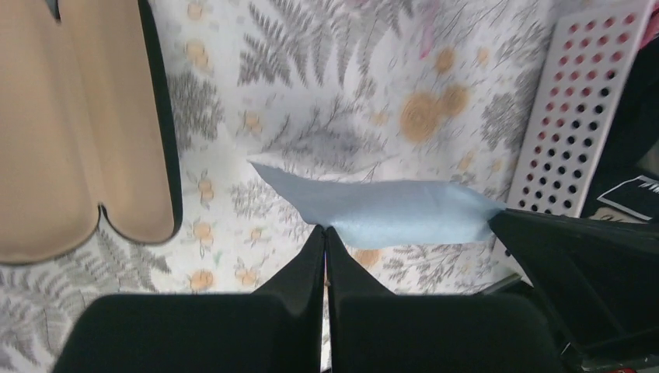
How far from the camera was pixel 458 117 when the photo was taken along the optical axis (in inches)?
12.85

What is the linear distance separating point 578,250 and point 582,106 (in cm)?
20.8

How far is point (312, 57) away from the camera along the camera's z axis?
25.6 centimetres

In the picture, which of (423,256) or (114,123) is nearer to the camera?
(114,123)

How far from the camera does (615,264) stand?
0.519ft

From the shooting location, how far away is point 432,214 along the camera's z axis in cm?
18.8

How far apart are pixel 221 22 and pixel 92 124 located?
0.108 metres

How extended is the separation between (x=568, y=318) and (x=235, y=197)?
0.750ft

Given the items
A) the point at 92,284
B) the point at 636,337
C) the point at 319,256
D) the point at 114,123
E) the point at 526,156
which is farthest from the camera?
the point at 526,156

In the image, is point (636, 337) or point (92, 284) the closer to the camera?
point (636, 337)

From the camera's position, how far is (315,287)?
0.083 metres

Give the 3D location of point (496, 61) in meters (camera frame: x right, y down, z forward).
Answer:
(0.161, -0.126, 0.324)

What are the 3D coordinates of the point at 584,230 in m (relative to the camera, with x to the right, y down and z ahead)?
(0.127, 0.020, 0.165)

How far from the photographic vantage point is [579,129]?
30.9cm

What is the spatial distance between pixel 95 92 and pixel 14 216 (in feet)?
0.311

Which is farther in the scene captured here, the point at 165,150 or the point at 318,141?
the point at 318,141

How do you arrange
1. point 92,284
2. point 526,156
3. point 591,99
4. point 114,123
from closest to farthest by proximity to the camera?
point 114,123 < point 92,284 < point 591,99 < point 526,156

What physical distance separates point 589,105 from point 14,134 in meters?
0.442

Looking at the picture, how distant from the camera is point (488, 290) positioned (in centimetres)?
42.2

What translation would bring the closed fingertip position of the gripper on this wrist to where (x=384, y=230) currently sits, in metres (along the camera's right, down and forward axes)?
(0.030, 0.002, 0.024)

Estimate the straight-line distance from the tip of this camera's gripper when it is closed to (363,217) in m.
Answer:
0.022

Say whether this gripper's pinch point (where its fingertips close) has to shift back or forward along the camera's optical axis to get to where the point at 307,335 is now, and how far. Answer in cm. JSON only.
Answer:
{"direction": "back", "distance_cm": 10.2}

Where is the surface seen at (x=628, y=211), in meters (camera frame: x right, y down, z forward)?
(0.273, 0.020, 0.303)

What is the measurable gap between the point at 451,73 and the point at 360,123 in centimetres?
10.1

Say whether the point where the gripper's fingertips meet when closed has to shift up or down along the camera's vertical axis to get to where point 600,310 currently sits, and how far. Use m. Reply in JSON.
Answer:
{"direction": "down", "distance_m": 0.041}

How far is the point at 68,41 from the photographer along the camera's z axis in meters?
0.198

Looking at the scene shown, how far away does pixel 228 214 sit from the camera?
0.266m
